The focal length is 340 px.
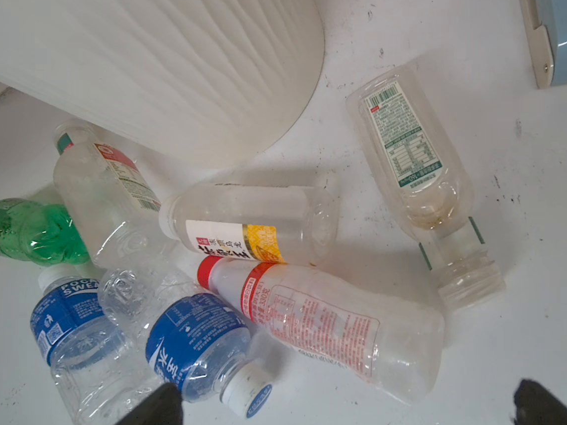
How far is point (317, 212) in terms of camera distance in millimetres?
255

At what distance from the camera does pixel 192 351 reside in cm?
24.9

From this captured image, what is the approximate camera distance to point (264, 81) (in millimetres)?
275

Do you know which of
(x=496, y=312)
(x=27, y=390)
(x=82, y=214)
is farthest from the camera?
(x=27, y=390)

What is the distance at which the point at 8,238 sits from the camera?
394 mm

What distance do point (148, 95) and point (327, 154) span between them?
14.5 centimetres

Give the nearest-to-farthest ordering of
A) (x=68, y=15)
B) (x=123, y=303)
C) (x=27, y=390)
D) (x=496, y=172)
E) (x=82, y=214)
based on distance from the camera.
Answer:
(x=68, y=15) < (x=496, y=172) < (x=123, y=303) < (x=82, y=214) < (x=27, y=390)

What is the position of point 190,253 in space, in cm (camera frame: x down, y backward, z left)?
(3.7, -35.4, 8.6)

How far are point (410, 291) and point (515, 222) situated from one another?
0.295 feet

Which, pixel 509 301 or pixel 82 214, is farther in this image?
pixel 82 214

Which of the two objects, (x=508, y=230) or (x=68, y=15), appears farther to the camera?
(x=508, y=230)

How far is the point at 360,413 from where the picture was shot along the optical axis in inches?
9.44

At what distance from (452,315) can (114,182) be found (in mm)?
309

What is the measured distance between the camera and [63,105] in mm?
257

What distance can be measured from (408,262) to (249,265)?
125 millimetres

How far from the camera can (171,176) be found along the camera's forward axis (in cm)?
39.3

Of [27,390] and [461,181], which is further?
[27,390]

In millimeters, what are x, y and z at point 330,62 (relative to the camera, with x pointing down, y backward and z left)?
(-140, -330, -49)

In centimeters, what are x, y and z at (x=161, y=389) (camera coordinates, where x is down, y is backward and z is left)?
(4.3, -9.5, 3.0)

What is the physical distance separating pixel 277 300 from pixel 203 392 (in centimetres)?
8.6

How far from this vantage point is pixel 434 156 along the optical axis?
0.199 m

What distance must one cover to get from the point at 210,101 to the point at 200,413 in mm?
241

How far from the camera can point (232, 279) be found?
0.279 m
